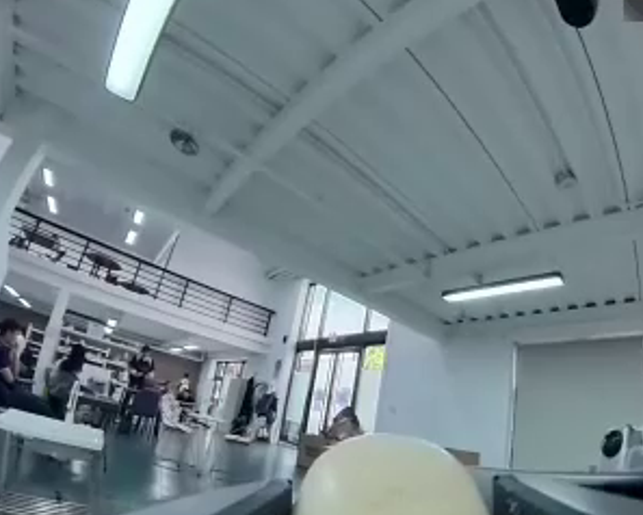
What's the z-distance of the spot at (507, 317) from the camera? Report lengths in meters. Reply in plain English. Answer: By my estimate, the spot at (507, 317) is 4.01m from the camera.
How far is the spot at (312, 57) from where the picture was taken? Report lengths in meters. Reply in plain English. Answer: The spot at (312, 57) appears at a camera distance of 1.63m.
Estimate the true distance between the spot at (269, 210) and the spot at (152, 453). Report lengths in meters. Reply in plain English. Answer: The spot at (152, 453) lies at a distance from the spot at (269, 210) of about 3.51m.
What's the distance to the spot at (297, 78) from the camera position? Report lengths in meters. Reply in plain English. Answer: In this image, the depth of the spot at (297, 78) is roughly 1.77m.
